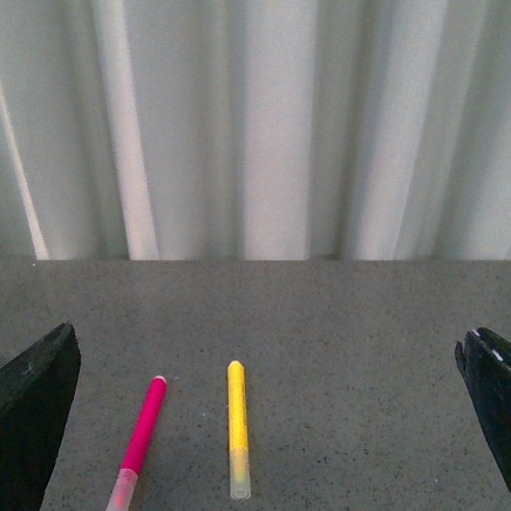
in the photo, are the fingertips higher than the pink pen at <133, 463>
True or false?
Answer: True.
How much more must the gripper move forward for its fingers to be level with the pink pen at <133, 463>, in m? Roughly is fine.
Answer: 0.15 m more.
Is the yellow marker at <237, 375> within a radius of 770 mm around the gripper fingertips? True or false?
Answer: true
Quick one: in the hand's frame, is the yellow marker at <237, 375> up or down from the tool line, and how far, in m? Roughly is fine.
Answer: You'd move 0.27 m down.
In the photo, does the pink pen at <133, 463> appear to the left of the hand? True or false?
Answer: true
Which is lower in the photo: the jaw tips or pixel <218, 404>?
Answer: Pixel <218, 404> is lower in the photo.
